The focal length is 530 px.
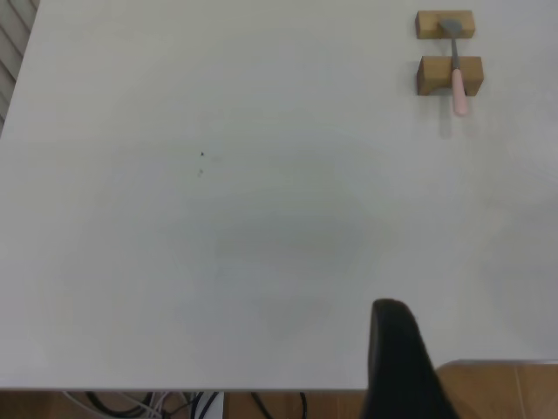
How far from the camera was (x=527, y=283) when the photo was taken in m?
0.48

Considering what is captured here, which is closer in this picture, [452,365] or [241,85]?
[452,365]

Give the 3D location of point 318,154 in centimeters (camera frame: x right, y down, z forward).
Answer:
(3.5, -6.3, 54.7)

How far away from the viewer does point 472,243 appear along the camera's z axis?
0.50m

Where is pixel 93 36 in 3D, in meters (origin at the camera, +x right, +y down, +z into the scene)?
(-0.222, -0.209, 0.625)

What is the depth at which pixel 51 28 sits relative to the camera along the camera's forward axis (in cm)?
63.2

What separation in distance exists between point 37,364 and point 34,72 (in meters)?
0.33

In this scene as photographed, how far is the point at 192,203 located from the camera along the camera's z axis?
52.8 centimetres

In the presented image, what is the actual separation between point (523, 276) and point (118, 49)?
0.49 metres

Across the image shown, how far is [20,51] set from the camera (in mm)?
634

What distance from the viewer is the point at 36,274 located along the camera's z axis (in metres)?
0.50

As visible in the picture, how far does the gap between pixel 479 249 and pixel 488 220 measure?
0.03m

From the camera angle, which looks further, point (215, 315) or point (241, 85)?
point (241, 85)

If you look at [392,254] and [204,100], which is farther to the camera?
[204,100]

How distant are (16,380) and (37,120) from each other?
0.27 meters

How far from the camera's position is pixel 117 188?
53.8 centimetres

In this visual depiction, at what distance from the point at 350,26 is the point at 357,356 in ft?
1.23

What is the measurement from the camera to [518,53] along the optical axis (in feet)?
1.95

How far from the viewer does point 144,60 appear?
60.7 cm

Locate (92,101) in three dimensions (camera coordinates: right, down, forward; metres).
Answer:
(-0.208, -0.124, 0.585)

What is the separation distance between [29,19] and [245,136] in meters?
0.32
